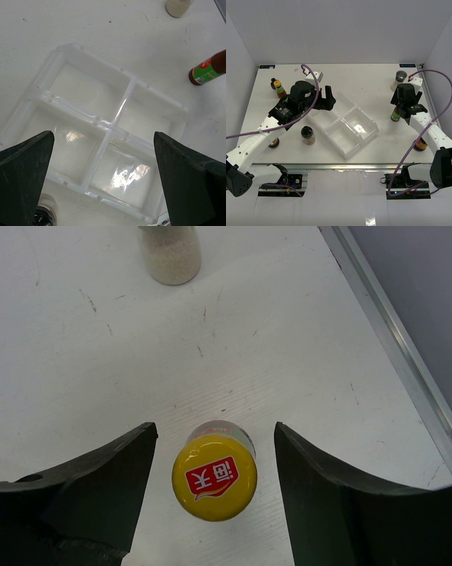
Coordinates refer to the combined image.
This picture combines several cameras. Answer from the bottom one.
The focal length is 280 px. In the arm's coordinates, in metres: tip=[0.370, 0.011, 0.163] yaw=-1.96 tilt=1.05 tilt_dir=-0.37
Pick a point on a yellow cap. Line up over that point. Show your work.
Yellow cap: at (214, 477)
Going straight down, the gripper lands at: (214, 431)
Gap right in the picture ≈ 0.003 m
Gap up in the picture ≈ -0.019 m
Picture right, in the arm's axes = (cos(yaw), sin(yaw)) = (cos(-1.96), sin(-1.96)) = (-0.379, -0.925)
Picture up, in the arm's axes = (-sin(yaw), cos(yaw)) = (0.925, -0.379)
Move = gap right · picture right + gap up · picture up = 0.003 · (-0.379, -0.925) + (-0.019) · (0.925, -0.379) = (-0.019, 0.004) m
Goal = tip + move = (0.370, 0.011) + (-0.019, 0.004) = (0.351, 0.015) m
Length of the move = √((-0.019)² + 0.004²) = 0.019 m
Lined up already (within 0.02 m)? 0.019 < 0.02, so yes
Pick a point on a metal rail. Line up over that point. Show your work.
Metal rail: at (385, 325)
Going straight down, the gripper lands at: (214, 431)
Gap right in the picture ≈ 0.185 m
Gap up in the picture ≈ 0.130 m
Picture right, in the arm's axes = (cos(yaw), sin(yaw)) = (cos(-1.96), sin(-1.96)) = (-0.379, -0.925)
Picture up, in the arm's axes = (-sin(yaw), cos(yaw)) = (0.925, -0.379)
Move = gap right · picture right + gap up · picture up = 0.185 · (-0.379, -0.925) + 0.130 · (0.925, -0.379) = (0.050, -0.220) m
Goal = tip + move = (0.370, 0.011) + (0.050, -0.220) = (0.420, -0.209) m
Length of the move = √(0.050² + (-0.220)²) = 0.226 m
Lined up already (within 0.02 m)? 0.226 ≥ 0.02, so no
